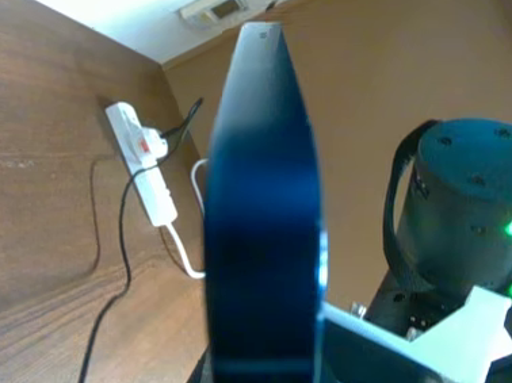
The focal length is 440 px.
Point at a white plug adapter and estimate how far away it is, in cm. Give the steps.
Location: (144, 145)
Endpoints: (126, 103), (172, 220)
Apparent size = √((172 − 126)² + (220 − 103)²) = 126 px
Physical size ≈ 20.2 cm
Distance = focal length × physical size ÷ apparent size = 440 × 20.2 ÷ 126 = 70.5 cm
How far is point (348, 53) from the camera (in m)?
1.007
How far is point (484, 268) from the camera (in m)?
0.182
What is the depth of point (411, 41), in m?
0.985
